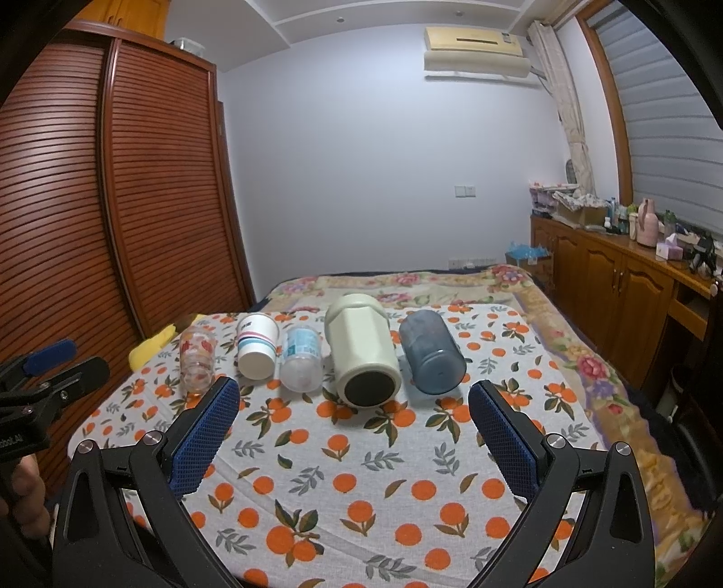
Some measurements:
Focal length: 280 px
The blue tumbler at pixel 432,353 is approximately 6 centimeters in width.
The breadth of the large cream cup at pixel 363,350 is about 7 centimeters.
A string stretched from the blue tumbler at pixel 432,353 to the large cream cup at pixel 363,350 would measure 8 centimeters.
